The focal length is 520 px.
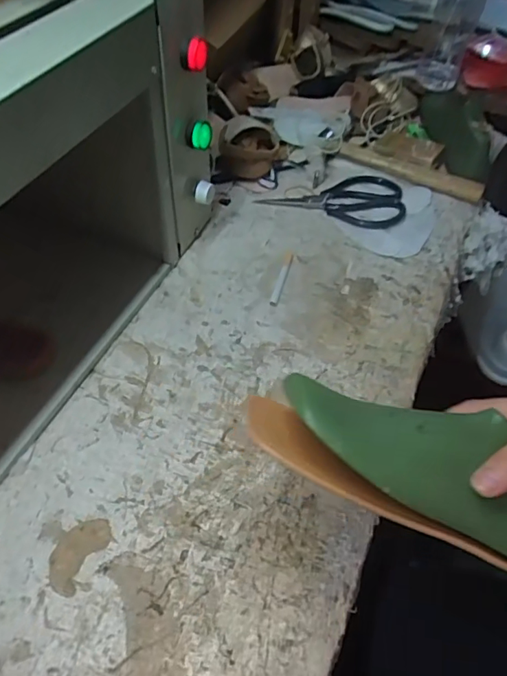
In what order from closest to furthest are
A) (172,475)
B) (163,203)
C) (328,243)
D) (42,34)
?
(42,34), (172,475), (163,203), (328,243)

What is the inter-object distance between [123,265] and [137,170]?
0.126 meters

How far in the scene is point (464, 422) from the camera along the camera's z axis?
349 mm

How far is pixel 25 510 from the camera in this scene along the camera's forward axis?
43.0cm

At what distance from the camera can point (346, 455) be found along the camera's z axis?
12.24 inches

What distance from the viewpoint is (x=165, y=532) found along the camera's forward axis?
0.424 m

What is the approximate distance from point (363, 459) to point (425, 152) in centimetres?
55.5

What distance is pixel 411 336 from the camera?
1.778ft

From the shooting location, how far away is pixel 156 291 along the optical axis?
0.586 metres

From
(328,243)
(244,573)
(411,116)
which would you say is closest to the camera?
(244,573)

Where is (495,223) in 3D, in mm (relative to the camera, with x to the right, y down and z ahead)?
(317, -150, 675)

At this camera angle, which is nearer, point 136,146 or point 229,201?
point 136,146

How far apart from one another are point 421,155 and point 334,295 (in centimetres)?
28.5

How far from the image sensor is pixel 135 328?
0.549 metres

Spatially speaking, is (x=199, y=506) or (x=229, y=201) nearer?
(x=199, y=506)

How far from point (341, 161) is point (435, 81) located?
24.5 centimetres

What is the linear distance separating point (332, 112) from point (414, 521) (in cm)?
62.0

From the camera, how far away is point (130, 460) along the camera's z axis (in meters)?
0.460

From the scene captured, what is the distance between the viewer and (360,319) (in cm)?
55.6

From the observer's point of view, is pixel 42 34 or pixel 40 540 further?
pixel 40 540

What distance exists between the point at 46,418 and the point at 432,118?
66.9cm

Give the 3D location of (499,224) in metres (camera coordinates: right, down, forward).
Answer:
(0.323, -0.148, 0.677)

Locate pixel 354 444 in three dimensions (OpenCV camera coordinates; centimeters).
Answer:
(6.1, 6.5, 31.4)
